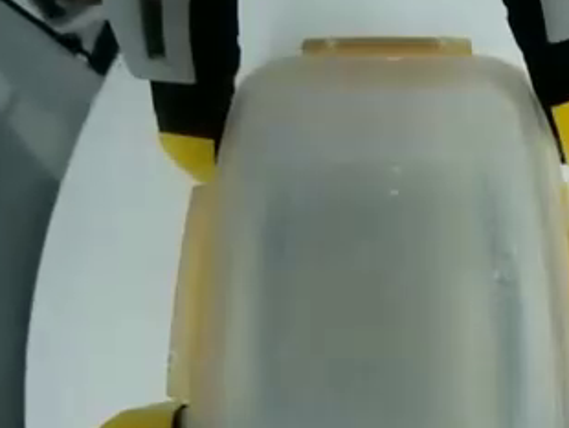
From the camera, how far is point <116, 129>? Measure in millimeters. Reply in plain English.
I'd say 249 mm.
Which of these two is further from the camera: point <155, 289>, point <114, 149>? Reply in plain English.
Point <114, 149>.
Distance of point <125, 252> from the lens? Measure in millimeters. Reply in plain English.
Its depth is about 206 mm.
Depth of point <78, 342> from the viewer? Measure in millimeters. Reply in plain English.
Point <78, 342> sits about 193 mm away.
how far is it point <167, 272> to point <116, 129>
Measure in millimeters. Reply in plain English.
Approximately 117 mm.
